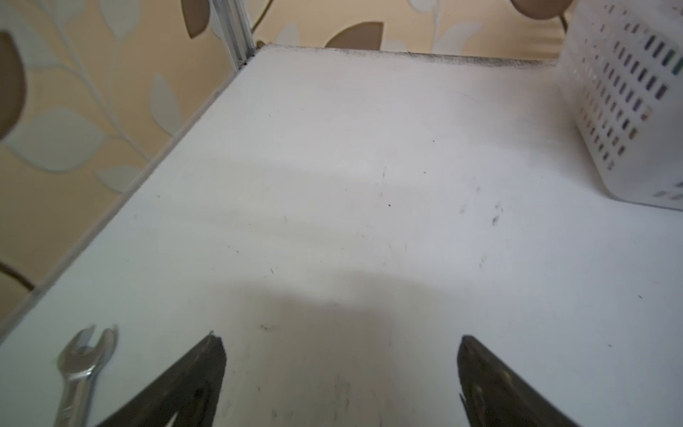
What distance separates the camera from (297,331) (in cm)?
14.8

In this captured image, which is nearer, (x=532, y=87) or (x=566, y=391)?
(x=566, y=391)

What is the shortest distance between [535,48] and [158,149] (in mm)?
530

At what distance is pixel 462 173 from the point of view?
216 mm

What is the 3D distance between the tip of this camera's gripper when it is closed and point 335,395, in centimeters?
5.5

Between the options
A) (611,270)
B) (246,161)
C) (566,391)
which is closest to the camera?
(566,391)

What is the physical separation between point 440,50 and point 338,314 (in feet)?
1.310

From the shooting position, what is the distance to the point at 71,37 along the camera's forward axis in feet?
0.684

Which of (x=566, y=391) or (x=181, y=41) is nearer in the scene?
(x=566, y=391)

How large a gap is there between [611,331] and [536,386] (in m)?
0.061

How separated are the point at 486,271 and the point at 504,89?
0.236 m

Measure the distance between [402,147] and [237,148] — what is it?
17.2cm

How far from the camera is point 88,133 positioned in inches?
9.30

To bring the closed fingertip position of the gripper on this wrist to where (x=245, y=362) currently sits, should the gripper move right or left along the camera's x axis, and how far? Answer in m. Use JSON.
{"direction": "left", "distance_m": 0.056}

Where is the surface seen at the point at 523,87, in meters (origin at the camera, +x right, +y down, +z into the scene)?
(0.222, -0.140, 0.288)

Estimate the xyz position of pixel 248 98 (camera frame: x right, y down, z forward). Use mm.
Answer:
(-119, -138, 310)

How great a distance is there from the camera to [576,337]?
0.462ft

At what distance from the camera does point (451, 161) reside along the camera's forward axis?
0.737ft

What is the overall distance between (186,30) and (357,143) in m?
0.263

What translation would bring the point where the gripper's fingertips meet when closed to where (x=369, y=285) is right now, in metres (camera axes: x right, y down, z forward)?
(0.020, -0.003, 0.067)

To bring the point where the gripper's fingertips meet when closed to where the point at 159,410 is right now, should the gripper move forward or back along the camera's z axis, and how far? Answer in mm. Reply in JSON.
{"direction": "back", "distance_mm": 32}

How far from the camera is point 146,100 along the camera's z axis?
276 mm

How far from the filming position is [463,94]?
286 mm

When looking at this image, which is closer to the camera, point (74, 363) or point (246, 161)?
point (74, 363)

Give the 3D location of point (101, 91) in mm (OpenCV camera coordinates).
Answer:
(-239, -112, 237)

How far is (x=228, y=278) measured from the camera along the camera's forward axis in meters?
0.171

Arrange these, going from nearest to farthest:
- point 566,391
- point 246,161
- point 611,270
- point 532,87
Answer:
1. point 566,391
2. point 611,270
3. point 246,161
4. point 532,87
